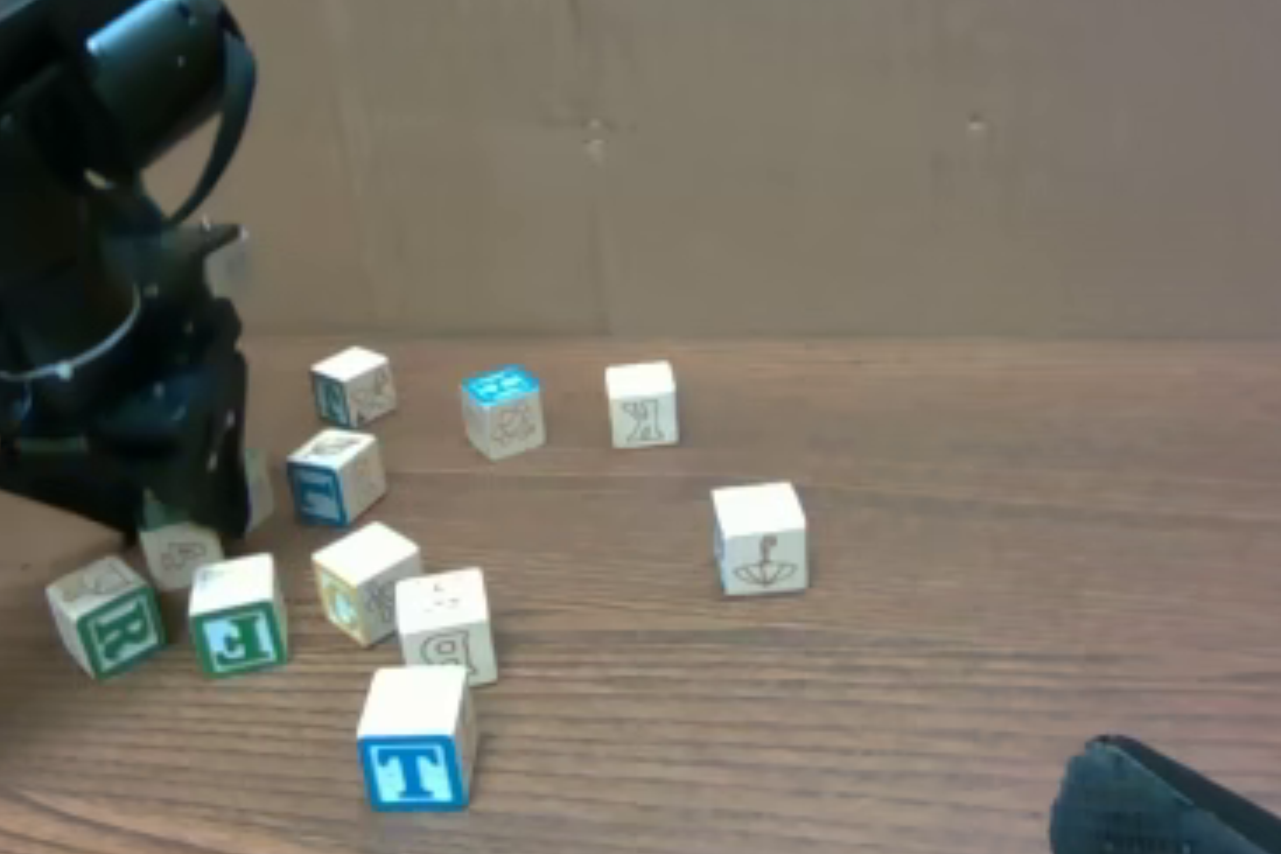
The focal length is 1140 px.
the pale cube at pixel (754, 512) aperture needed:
3 cm
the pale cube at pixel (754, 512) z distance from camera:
41 cm
